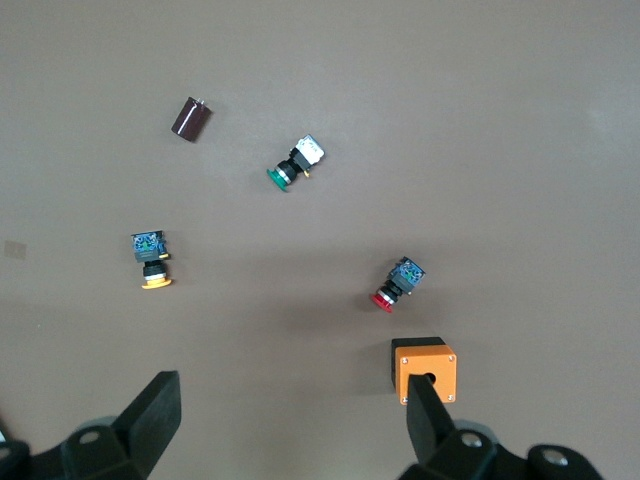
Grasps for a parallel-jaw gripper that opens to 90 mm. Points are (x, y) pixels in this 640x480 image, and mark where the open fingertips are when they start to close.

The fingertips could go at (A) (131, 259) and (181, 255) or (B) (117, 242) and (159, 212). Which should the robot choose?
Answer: A

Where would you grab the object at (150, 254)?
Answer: [[143, 228], [170, 285]]

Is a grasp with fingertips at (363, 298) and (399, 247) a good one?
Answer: No

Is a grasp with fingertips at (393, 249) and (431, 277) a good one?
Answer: Yes

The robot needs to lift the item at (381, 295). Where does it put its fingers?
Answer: [[375, 267], [416, 297]]

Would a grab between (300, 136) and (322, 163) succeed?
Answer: Yes

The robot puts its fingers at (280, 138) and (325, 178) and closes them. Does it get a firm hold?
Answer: Yes

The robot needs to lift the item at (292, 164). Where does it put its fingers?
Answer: [[283, 148], [312, 180]]

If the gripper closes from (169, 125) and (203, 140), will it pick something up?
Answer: Yes

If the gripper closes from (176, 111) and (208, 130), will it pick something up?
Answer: Yes

